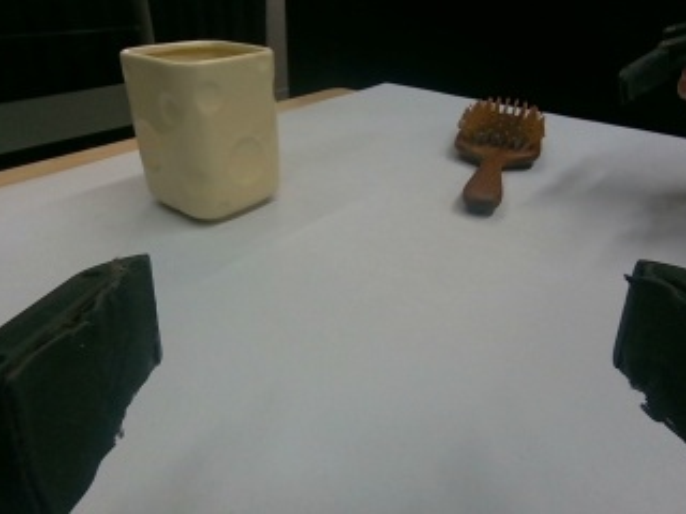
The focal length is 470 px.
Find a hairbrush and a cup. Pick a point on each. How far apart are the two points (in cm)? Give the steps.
Hairbrush: at (494, 144), depth ≈ 44.2 cm
Cup: at (202, 125), depth ≈ 29.4 cm
Difference in the image plane ≈ 23.4 cm
Depth difference = 44.2 - 29.4 = 14.8 cm
Distance = √(difference in the image plane² + depth difference²) = √(23.4² + 14.8²) = 27.7 cm
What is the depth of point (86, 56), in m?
1.661
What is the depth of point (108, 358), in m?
0.073
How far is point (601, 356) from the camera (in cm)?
23.2
